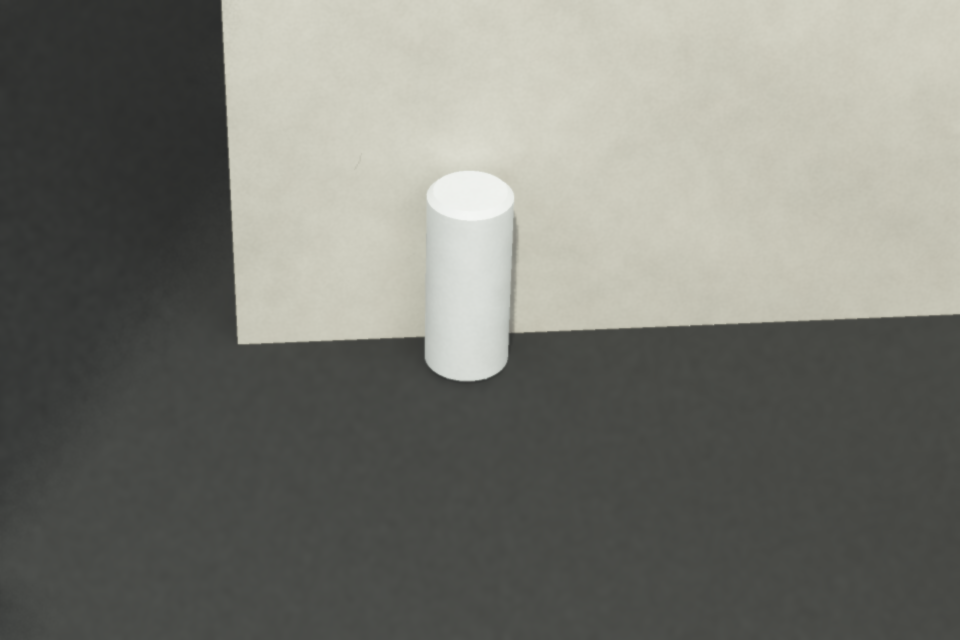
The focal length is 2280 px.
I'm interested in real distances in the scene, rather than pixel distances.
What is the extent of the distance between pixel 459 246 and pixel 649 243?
1.93 inches

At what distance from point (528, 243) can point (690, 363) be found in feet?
0.15

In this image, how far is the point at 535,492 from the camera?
461 millimetres

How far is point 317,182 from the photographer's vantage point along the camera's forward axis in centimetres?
47.7

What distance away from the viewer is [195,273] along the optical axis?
521mm

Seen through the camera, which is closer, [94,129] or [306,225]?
[306,225]

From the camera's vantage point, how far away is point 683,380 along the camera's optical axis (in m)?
0.49

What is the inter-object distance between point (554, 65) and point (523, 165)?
25mm

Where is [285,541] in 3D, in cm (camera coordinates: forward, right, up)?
(44.7, -3.8, -4.4)

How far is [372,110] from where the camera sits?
1.536ft

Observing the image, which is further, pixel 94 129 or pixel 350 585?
pixel 94 129

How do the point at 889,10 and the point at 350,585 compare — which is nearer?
the point at 350,585

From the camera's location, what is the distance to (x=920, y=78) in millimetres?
477

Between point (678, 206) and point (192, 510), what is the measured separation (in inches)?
4.86

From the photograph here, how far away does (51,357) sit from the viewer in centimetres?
49.4

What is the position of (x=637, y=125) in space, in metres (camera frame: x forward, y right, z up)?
(0.477, 0.033, 0.041)

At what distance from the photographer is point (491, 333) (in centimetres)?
48.3
